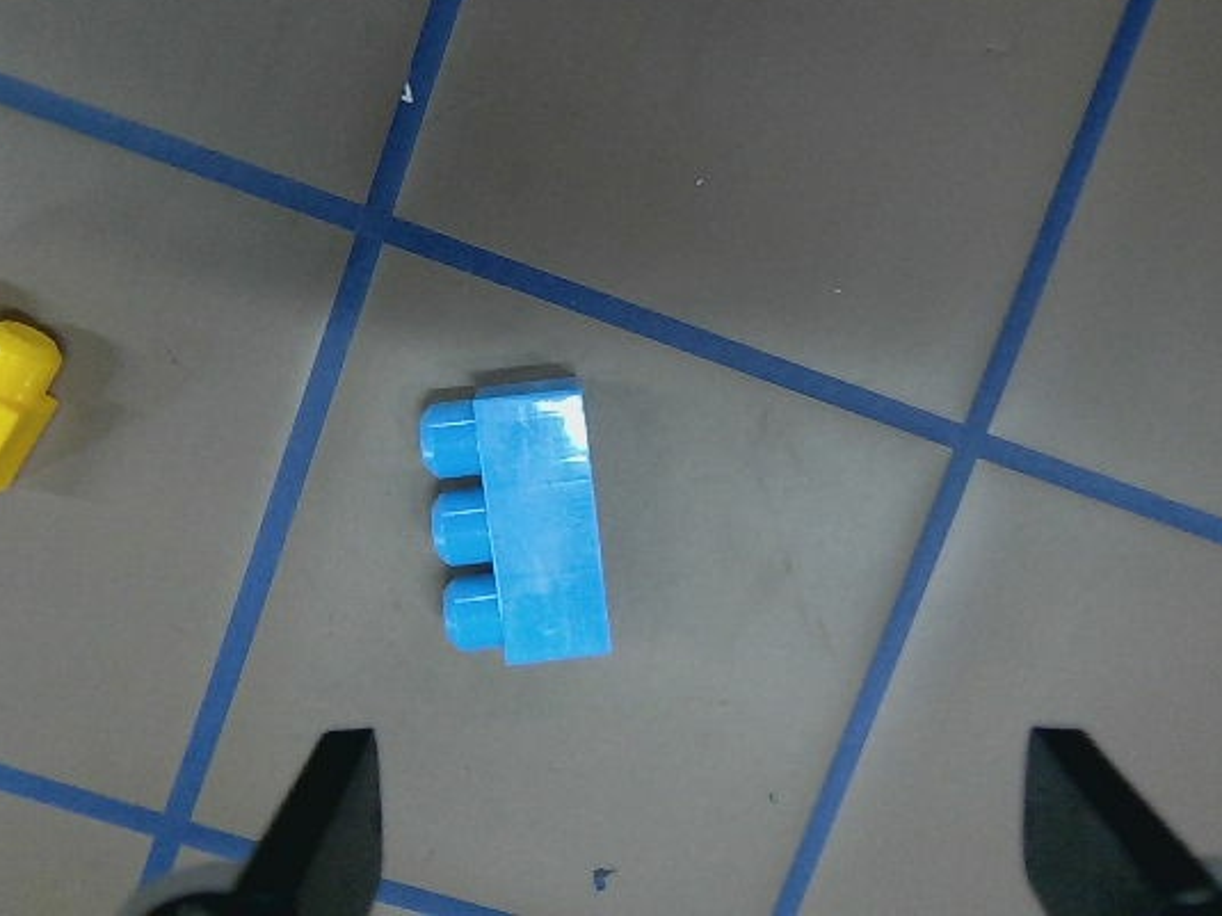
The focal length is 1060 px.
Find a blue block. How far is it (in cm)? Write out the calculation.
Location: (526, 526)
Opposite edges: (497, 386), (531, 661)
Size in the image = √((531 - 497)² + (661 - 386)²) = 277 px
Real size ≈ 9.7 cm
Depth = focal length · real size / size in the image = 1060 · 9.7 / 277 = 37.1 cm
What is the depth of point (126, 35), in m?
0.36
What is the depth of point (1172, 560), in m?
0.42
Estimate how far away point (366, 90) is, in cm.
37.3
